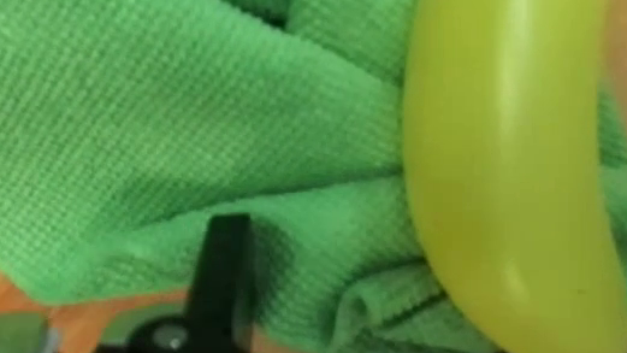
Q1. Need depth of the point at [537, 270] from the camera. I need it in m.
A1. 0.140

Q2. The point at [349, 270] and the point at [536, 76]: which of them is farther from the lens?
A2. point at [349, 270]

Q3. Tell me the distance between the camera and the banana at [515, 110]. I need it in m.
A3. 0.137

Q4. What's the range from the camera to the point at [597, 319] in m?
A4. 0.145

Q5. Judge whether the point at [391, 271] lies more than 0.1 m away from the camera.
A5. Yes.

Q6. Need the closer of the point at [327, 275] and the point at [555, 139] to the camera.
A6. point at [555, 139]

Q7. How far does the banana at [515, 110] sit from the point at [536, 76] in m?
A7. 0.006

